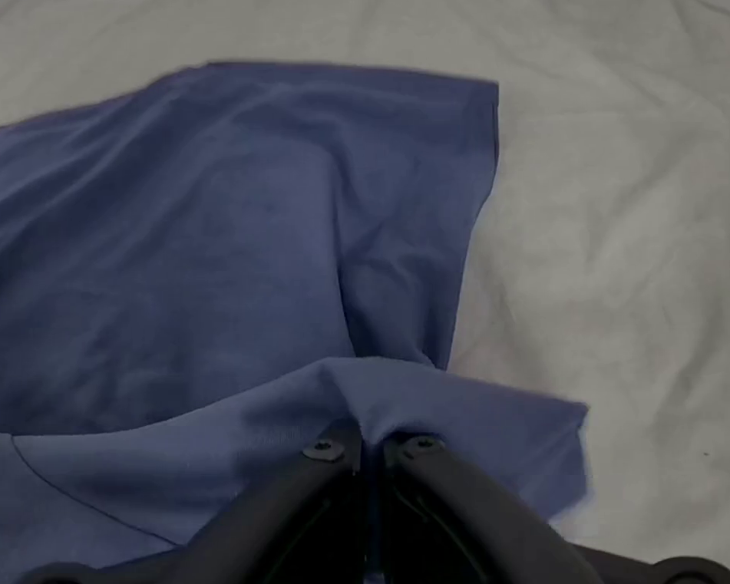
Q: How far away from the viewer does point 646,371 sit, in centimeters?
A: roughly 17.7 centimeters
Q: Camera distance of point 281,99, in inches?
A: roughly 9.2 inches
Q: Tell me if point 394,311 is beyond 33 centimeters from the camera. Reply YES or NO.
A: NO
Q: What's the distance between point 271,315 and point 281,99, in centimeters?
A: roughly 13.1 centimeters
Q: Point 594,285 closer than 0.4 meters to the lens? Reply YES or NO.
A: YES
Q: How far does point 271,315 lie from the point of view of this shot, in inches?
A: roughly 7.4 inches
